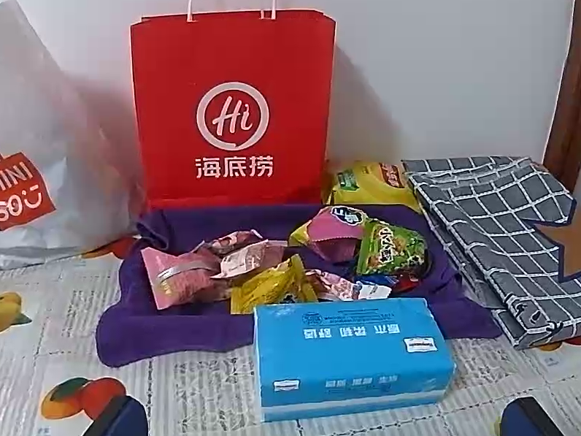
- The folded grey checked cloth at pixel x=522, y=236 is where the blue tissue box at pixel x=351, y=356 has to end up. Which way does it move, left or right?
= right
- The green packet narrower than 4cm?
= no
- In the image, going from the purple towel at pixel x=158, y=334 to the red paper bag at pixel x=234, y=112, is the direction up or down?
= up
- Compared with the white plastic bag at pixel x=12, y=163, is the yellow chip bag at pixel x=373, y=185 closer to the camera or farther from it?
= farther
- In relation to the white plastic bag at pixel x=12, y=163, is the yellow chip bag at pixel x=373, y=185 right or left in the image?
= right
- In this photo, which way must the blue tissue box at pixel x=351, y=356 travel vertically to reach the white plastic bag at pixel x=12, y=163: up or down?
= up
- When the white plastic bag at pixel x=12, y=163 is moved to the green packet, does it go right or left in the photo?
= right
